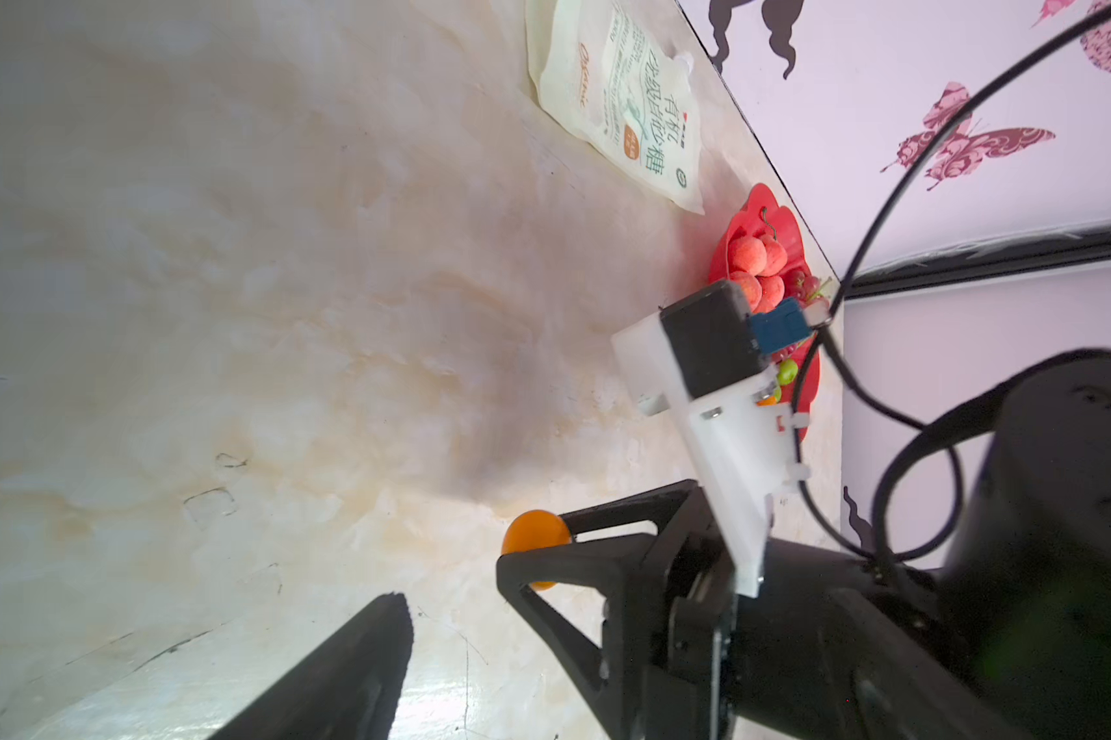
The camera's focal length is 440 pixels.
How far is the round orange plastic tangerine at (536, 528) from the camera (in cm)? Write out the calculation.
Actual span ≈ 2.7 cm
Endpoints: (505, 534), (565, 524)
Span in pixels = √((565 - 505)² + (534 - 524)²) = 61 px
Depth = focal length · actual span / span in pixels = 440 · 2.7 / 61 = 19.5 cm
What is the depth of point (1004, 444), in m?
0.088
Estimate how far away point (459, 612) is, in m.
0.226
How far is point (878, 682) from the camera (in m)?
0.077
